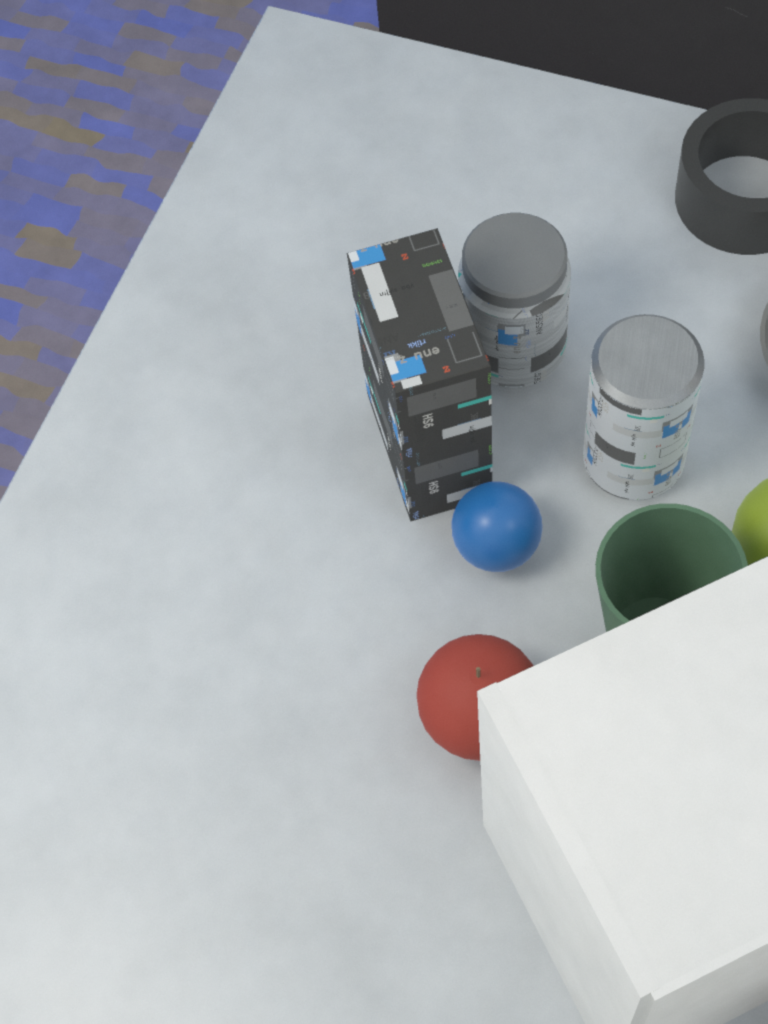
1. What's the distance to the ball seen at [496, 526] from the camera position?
0.971 m
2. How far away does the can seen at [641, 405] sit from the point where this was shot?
0.927 m
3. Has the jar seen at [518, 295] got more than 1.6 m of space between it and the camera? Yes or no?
No
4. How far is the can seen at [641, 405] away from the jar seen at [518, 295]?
0.113 m
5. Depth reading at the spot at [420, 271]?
0.931 m
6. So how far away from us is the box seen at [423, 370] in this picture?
0.900 m
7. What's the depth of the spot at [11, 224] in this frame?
2.003 m
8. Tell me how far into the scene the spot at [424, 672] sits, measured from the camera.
0.934 m
